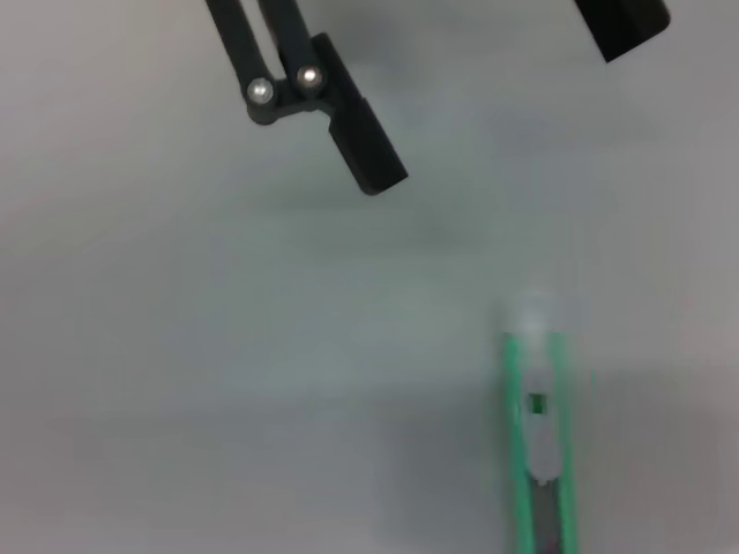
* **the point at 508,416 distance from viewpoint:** 0.195 metres
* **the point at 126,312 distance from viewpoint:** 0.209 metres
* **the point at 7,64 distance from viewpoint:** 0.231 metres
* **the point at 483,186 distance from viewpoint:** 0.212 metres
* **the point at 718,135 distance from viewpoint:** 0.211 metres
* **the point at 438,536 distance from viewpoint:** 0.189 metres
